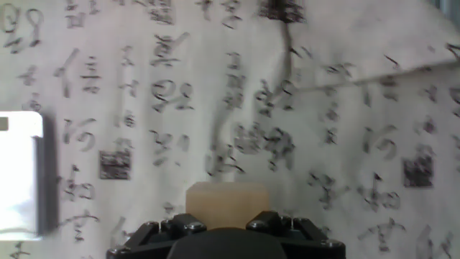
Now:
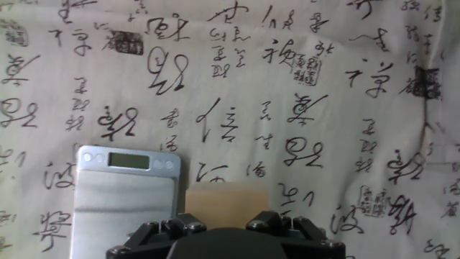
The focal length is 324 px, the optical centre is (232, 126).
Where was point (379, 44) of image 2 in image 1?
out of view
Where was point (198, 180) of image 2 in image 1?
[66, 138]
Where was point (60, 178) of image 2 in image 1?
out of view
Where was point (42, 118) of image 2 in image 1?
out of view
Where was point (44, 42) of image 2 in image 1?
out of view
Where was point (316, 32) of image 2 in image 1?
out of view
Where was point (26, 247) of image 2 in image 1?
out of view
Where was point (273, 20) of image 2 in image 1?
out of view
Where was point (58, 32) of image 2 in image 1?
out of view
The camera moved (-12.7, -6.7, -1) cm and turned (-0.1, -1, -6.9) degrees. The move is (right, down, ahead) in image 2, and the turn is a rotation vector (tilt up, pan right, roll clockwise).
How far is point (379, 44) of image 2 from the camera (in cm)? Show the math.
In image 1: out of view, so can't triangulate
Estimated depth ≈ 33.1 cm
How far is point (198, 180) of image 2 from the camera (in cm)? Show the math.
In image 1: (66, 138)
Lens distortion: small
Without the rotation = (66, 138) rotated by (0.1, 1, 6.9) degrees = (73, 118)
Parallax in x = 73 − 198 = -125 px
Pixels from centre = 73 − 232 = -159 px
Depth = (focal length × move right − pixels from centre × move ahead) / parallax = (324 × (-12.7) − (-159) × (-1)) / (-125) = (-4114.8 − 159) / (-125) = -4273.8 / (-125) = 34.2 cm
